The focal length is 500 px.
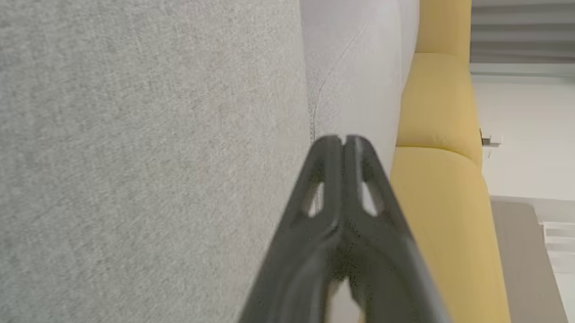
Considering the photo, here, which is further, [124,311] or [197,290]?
[197,290]

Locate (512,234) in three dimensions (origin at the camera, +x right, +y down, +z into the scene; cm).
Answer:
(81.6, 26.8, 177.2)

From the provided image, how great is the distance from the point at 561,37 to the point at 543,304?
103.07 inches

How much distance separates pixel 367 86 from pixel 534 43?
3.12 metres

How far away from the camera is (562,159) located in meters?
2.18

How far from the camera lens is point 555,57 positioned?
3445mm

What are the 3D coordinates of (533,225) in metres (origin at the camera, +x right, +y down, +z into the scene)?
(0.920, 0.242, 1.810)

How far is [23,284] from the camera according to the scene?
5.96 inches

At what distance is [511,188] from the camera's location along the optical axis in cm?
201.2

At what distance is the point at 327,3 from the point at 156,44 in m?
0.87

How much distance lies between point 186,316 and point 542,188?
2.07 meters

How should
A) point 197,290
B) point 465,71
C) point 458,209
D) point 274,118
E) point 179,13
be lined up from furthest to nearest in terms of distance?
point 465,71 → point 458,209 → point 274,118 → point 197,290 → point 179,13

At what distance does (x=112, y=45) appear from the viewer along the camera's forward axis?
17.6 cm

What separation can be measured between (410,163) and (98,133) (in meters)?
1.55

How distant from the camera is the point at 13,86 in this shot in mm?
142

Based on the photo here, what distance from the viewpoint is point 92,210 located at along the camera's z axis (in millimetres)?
175

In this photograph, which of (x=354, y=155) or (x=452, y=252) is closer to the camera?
(x=354, y=155)

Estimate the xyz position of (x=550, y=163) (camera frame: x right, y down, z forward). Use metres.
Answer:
(1.198, 0.011, 2.170)

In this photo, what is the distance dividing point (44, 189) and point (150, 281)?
0.07m

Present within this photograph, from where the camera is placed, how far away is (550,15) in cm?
331.1

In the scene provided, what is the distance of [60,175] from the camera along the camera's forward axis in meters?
0.16

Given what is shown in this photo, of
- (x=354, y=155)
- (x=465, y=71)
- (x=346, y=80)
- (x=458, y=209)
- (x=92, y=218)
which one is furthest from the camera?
(x=465, y=71)

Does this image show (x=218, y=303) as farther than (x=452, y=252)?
No
